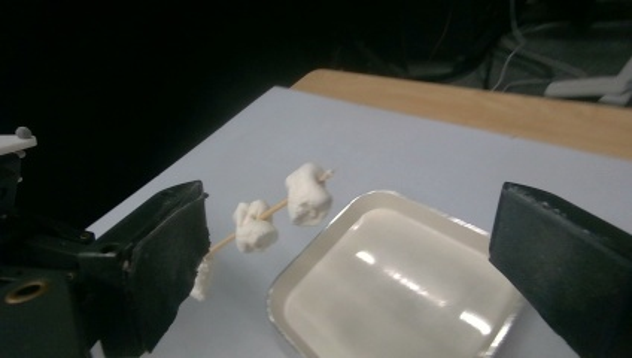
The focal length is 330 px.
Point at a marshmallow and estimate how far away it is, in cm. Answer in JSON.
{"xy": [255, 233], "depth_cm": 14.6}
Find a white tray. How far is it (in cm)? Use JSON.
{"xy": [391, 290], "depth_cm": 24.7}
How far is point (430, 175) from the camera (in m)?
0.318
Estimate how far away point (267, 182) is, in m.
0.393
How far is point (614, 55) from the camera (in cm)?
125.8
